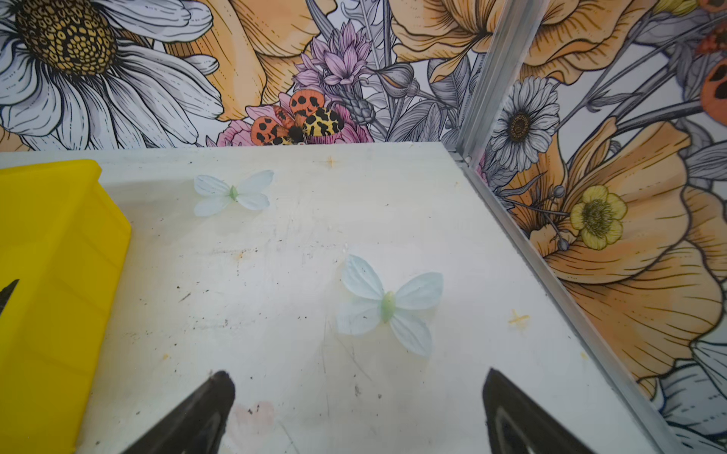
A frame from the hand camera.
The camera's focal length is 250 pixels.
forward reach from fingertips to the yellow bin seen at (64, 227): 0.108 m
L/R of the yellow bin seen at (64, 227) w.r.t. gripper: left
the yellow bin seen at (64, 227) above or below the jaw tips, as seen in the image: above
